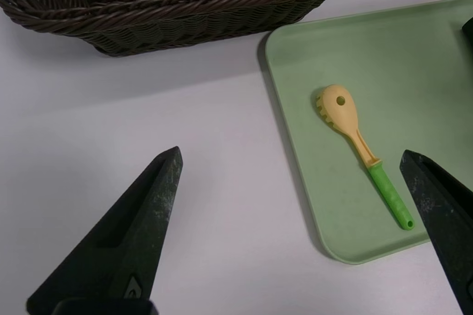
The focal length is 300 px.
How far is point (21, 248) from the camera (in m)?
0.265
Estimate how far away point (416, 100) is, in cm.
34.3
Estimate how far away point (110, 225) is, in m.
0.081
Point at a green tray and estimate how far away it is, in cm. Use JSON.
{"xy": [393, 53], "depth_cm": 35.5}
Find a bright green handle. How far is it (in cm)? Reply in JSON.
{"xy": [387, 189], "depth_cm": 30.5}
